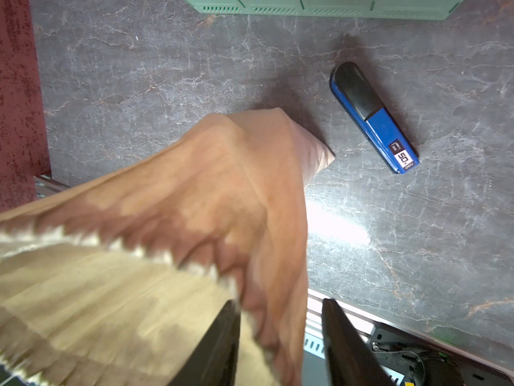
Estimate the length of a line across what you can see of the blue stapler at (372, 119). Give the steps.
Physical size: about 14.6 cm
Opposite edges: (336, 66), (407, 171)
Size in pixels = sqrt((407 - 336)^2 + (171 - 66)^2) = 127 px
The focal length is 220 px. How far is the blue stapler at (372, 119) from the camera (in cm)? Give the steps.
Depth = focal length * physical size / size in pixels = 220 * 14.6 / 127 = 25.3 cm
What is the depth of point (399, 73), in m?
0.274
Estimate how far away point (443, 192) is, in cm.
29.4
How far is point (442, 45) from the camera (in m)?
0.255
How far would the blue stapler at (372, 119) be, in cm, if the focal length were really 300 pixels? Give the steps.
Depth = focal length * physical size / size in pixels = 300 * 14.6 / 127 = 34.5 cm
